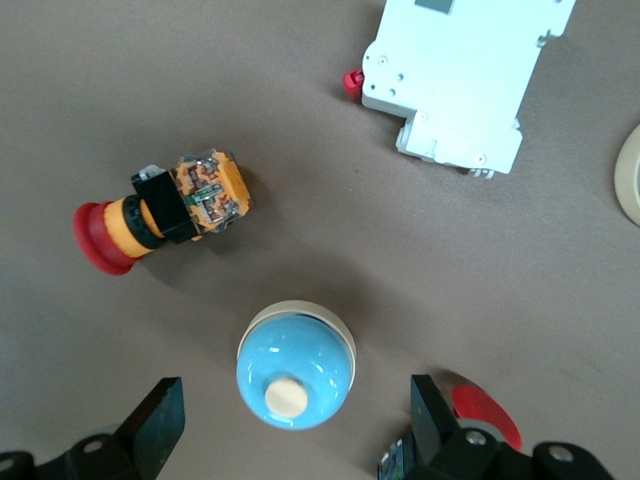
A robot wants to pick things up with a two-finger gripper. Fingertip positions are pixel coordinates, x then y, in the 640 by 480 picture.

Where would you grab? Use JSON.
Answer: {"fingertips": [[144, 145], [204, 259]]}

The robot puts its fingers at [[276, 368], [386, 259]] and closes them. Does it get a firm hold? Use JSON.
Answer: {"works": false, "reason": "finger_hits_object"}

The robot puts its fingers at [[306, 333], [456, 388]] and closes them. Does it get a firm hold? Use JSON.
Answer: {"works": false, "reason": "finger_hits_object"}

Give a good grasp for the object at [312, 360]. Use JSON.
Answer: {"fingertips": [[221, 333], [371, 379]]}

